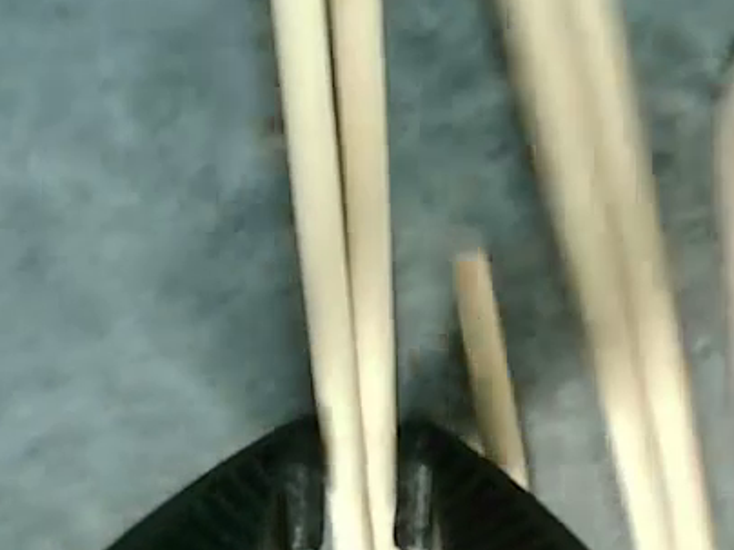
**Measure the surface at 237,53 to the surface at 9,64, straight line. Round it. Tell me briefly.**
~1 in

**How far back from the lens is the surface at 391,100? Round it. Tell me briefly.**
I'd say 4 in.

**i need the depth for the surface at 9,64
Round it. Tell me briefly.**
4 in.

